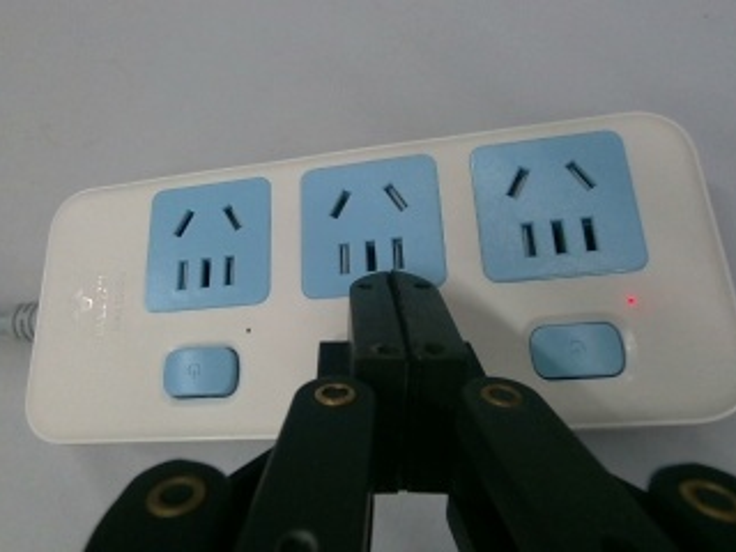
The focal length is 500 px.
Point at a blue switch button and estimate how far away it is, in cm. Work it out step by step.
Location: (576, 350)
Edge pixels: (532, 354), (622, 348)
Apparent span = √((622 − 532)² + (354 − 348)²) = 90 px
True span ≈ 1.8 cm
Depth = focal length × true span / apparent span = 500 × 1.8 / 90 = 10.0 cm
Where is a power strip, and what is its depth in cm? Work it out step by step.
Location: (550, 217)
Edge pixels: (43, 300), (725, 264)
Apparent span = √((725 − 43)² + (300 − 264)²) = 683 px
True span ≈ 16.3 cm
Depth = focal length × true span / apparent span = 500 × 16.3 / 683 = 11.9 cm
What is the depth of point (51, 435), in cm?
12.4
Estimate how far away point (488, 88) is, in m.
0.156
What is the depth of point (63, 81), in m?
0.198
